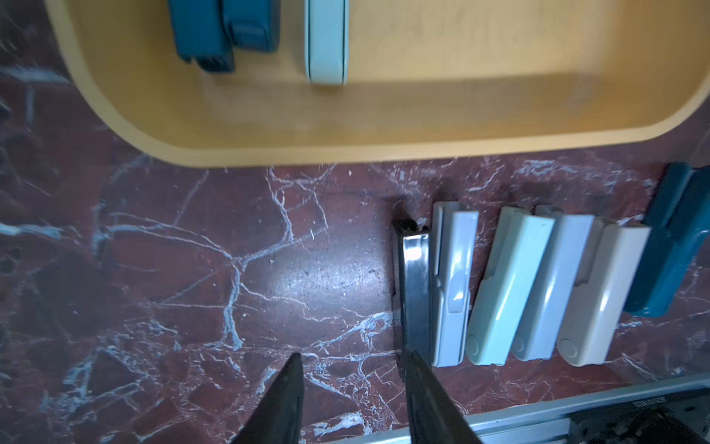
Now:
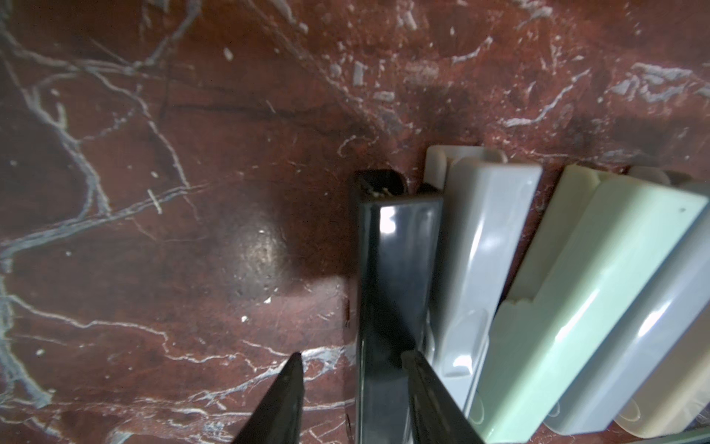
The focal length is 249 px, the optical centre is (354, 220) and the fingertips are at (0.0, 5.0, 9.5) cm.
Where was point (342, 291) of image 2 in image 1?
[391, 279]
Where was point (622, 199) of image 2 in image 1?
[518, 222]
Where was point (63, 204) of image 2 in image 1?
[274, 237]
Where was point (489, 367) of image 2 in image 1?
[477, 317]
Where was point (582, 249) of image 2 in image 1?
[508, 247]
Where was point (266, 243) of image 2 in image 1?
[358, 252]
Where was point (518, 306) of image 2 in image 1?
[488, 280]
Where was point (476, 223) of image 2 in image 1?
[454, 237]
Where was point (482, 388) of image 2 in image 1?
[475, 331]
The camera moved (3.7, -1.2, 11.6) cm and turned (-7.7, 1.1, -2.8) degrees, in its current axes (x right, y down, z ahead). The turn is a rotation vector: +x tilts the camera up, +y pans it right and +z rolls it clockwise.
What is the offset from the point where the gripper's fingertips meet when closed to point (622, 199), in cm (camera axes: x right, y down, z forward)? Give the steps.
Same point in image 1: (518, 222)
Lens distortion: small
Corrected for the turn = (518, 222) rotated by (7.7, -1.1, 2.8) degrees = (513, 196)
Parallax in x = 513 - 622 = -109 px
Pixels from centre = 513 - 354 = 159 px
Depth = (focal length × move right - pixels from centre × move ahead) / parallax = (249 × 3.7 - 159 × 11.6) / (-109) = (921.3 - 1844.4) / (-109) = -923.1 / (-109) = 8.5 cm
Right of the camera = (x - centre x) × depth / focal length = (622 - 354) × 8.5 / 249 = 9.1 cm
Down from the camera = (y - centre y) × depth / focal length = (199 - 220) × 8.5 / 249 = -0.7 cm
Offset = (right, down, depth) - fingertips = (9.1, -0.7, 8.5) - (0.0, 5.0, 9.5) = (9.1, -5.7, -1.0) cm
If I closed now, would that point be between the fingertips? no
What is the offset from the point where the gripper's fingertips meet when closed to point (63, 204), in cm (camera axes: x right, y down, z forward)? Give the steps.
Same point in image 1: (274, 237)
Lens distortion: small
Corrected for the turn = (274, 237) rotated by (7.7, -1.1, 2.8) degrees = (269, 199)
Parallax in x = 269 - 63 = 206 px
Pixels from centre = 269 - 354 = -85 px
Depth = (focal length × move right - pixels from centre × move ahead) / parallax = (249 × 3.7 - (-85) × 11.6) / 206 = (921.3 - (-986)) / 206 = 1907.3 / 206 = 9.3 cm
Right of the camera = (x - centre x) × depth / focal length = (63 - 354) × 9.3 / 249 = -10.9 cm
Down from the camera = (y - centre y) × depth / focal length = (204 - 220) × 9.3 / 249 = -0.6 cm
Offset = (right, down, depth) - fingertips = (-10.9, -0.6, 9.3) - (0.0, 5.0, 9.5) = (-10.9, -5.6, -0.2) cm
If I closed now, would that point be between the fingertips? no
